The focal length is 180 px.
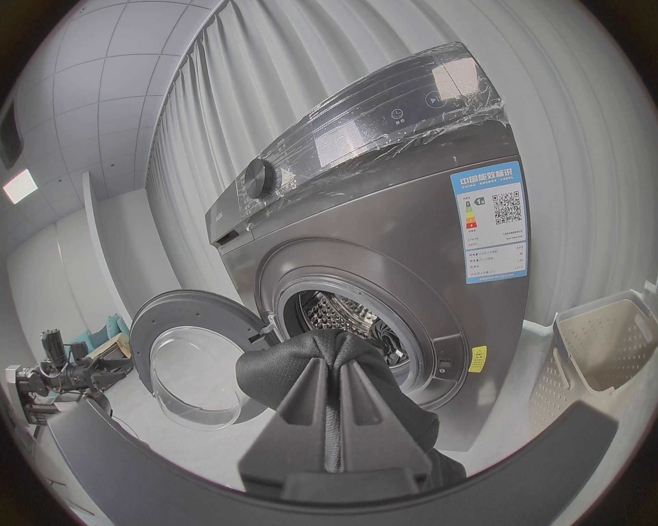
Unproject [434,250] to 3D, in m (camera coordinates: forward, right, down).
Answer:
(0.163, 0.106, -0.012)

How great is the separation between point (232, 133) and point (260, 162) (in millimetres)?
1051

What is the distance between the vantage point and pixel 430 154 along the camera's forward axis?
129 mm

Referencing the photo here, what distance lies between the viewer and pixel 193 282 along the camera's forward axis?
7.732ft

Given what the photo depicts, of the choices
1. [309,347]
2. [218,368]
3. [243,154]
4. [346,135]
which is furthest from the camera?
[243,154]

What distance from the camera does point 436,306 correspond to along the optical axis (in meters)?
0.188

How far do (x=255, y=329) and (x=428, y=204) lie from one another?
1.397ft

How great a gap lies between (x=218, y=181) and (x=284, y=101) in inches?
29.50

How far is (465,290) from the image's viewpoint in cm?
15.9

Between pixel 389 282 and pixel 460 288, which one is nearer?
pixel 460 288

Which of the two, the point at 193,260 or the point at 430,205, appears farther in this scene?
the point at 193,260

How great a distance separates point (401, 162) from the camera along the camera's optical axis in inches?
5.68

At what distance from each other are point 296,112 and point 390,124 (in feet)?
2.650

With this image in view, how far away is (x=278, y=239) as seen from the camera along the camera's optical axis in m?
0.275

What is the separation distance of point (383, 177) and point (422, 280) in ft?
0.388

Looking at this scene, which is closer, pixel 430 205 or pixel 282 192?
pixel 430 205

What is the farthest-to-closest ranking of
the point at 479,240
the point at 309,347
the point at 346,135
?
the point at 346,135 > the point at 479,240 > the point at 309,347

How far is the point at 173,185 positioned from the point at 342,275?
8.522 feet

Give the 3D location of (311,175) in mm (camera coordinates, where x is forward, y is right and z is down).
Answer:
(190, -20, -99)

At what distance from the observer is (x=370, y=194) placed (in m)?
0.173

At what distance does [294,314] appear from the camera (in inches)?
16.95

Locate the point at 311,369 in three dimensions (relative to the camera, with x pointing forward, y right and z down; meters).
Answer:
(0.073, -0.008, 0.049)

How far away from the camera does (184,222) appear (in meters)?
1.750
